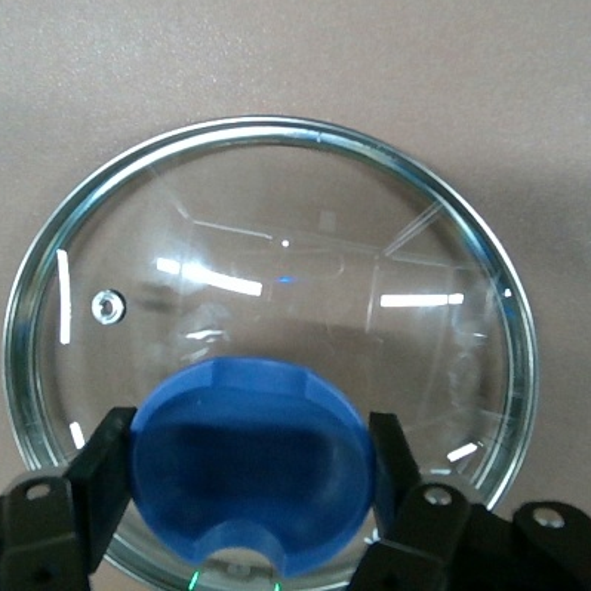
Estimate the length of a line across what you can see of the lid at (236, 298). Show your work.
Actual size: about 16.8 cm
Edge pixels: (17, 280), (530, 323)
Apparent size = sqrt((530 - 17)^2 + (323 - 280)^2) = 515 px
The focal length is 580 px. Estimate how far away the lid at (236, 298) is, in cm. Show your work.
Distance from the camera = focal length * actual size / apparent size = 580 * 16.8 / 515 = 18.9 cm
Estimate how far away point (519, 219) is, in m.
0.184
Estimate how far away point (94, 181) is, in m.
0.185
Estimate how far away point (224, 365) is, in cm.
14.1
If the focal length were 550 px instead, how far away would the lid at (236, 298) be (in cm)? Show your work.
Distance from the camera = focal length * actual size / apparent size = 550 * 16.8 / 515 = 17.9 cm
